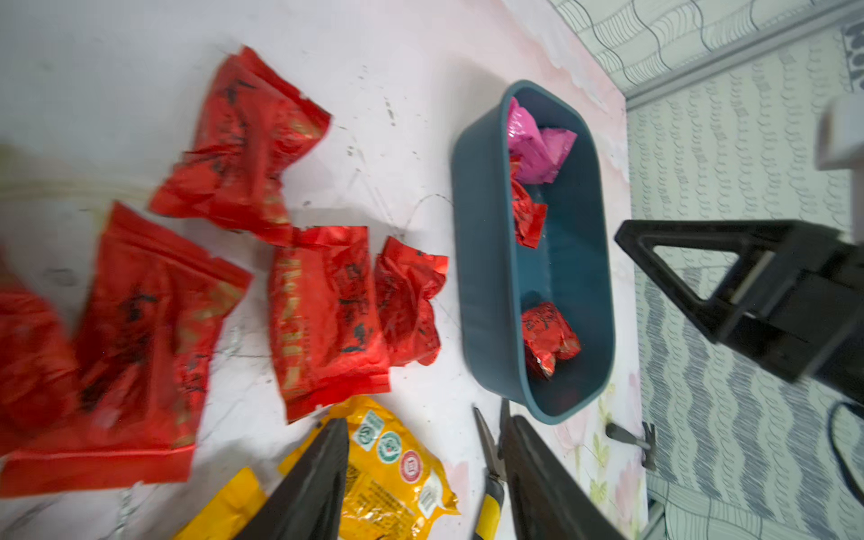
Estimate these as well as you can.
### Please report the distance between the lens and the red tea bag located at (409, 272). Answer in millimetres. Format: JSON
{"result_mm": 188}

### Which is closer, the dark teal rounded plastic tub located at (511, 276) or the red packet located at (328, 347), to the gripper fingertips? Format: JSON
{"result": "red packet"}

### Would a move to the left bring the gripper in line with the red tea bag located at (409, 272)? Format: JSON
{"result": true}

